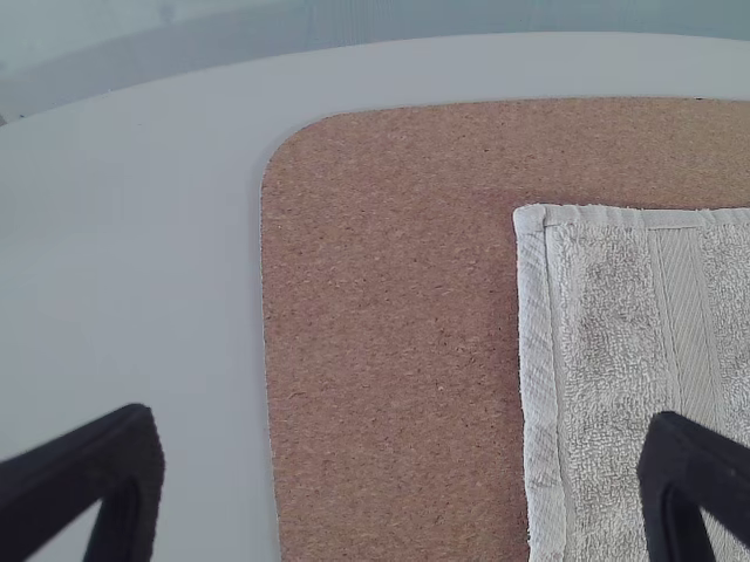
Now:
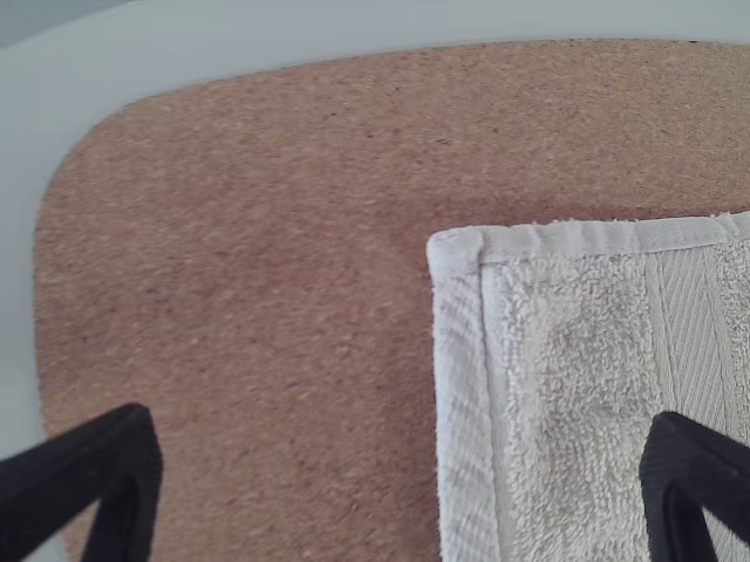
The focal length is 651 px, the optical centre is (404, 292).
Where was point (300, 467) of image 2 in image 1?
[440, 334]
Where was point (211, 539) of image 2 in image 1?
[377, 377]
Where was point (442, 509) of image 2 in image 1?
[521, 363]
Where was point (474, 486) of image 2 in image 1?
[540, 349]
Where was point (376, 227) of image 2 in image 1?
[490, 202]
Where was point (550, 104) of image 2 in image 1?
[595, 138]
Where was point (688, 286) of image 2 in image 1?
[678, 250]
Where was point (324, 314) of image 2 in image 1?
[458, 248]
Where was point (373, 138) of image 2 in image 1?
[488, 152]
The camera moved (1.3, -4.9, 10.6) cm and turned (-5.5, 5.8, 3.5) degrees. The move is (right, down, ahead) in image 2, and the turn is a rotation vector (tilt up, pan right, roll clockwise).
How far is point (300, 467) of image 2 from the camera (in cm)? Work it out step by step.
Match in image 1: (440, 334)
Lens distortion: too large to triangulate
Depth: about 14.6 cm
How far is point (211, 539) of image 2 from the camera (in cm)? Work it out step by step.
Match in image 1: (377, 377)
Lens distortion: too large to triangulate
Depth: about 13.9 cm
